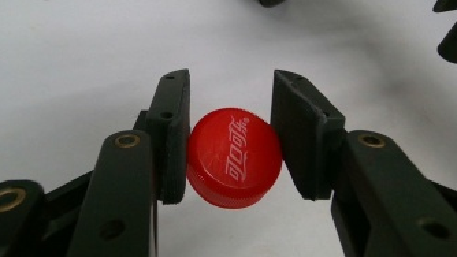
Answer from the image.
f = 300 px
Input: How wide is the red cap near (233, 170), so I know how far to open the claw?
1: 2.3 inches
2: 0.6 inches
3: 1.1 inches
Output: 3
